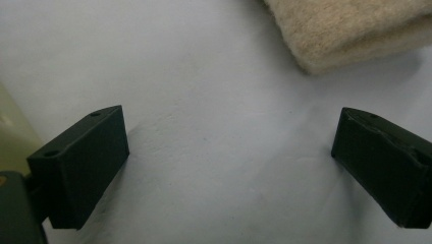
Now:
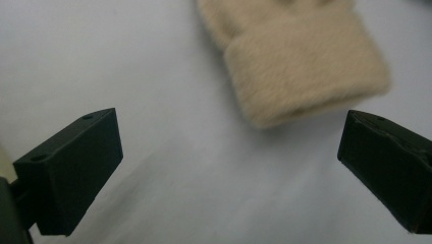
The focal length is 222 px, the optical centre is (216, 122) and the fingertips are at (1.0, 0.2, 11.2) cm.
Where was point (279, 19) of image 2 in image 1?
out of view
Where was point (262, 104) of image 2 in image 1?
[320, 30]
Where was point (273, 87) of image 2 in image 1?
[334, 8]
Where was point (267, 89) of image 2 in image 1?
[327, 11]
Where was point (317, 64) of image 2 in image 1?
out of view
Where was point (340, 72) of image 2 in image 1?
out of view
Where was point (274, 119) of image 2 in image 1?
[337, 49]
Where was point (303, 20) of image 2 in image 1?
out of view
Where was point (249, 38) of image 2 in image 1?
out of view
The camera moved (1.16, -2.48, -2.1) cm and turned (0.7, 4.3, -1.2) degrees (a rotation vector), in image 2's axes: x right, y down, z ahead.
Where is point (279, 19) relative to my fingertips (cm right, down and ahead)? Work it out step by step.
Match in image 1: out of view, so can't triangulate
Depth ≈ 13.0 cm
Right of the camera = (x − centre x) × depth ÷ focal length = (279 − 216) × 13.0 ÷ 222 = 3.7 cm
Down from the camera = (y − centre y) × depth ÷ focal length = (19 − 122) × 13.0 ÷ 222 = -6.0 cm
From the fingertips = (right, down, depth) − fingertips = (3.7, -6.0, 13.0) − (1.0, 0.2, 11.2) = (2.7, -6.2, 1.8) cm
Would the fingertips close on that exact spot? no
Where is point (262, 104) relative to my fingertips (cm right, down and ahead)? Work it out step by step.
Match in image 1: (320, 30)
Lens distortion: small
Without the rotation = (320, 30) rotated by (-0.7, -4.3, 1.2) degrees = (302, 38)
Disparity in y = 38 − 104 = -66 px
Pixels from centre = 38 − 122 = -84 px
Depth = (focal length × move down − pixels from centre × move ahead) ÷ disparity = (222 × (-2.48) − (-84) × (-2.1)) ÷ (-66) = (-550.56 − 176.4) ÷ (-66) = -726.96 ÷ (-66) = 11.0 cm
Right of the camera = (x − centre x) × depth ÷ focal length = (262 − 216) × 11.0 ÷ 222 = 2.3 cm
Down from the camera = (y − centre y) × depth ÷ focal length = (104 − 122) × 11.0 ÷ 222 = -0.9 cm
From the fingertips = (right, down, depth) − fingertips = (2.3, -0.9, 11.0) − (1.0, 0.2, 11.2) = (1.3, -1.1, -0.2) cm
Would the fingertips close on that exact spot? maybe
